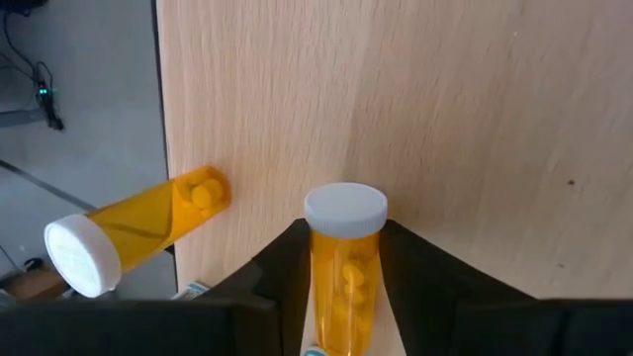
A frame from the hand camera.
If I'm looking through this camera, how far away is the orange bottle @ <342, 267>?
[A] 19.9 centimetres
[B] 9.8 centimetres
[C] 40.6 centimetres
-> [B]
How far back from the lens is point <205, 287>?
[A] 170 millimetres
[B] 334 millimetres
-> [A]
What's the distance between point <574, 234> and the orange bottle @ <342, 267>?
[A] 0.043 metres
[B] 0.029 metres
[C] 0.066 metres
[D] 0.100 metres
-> [C]
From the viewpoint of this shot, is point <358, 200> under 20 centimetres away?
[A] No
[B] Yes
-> [B]
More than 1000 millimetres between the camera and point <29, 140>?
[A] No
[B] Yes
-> [B]
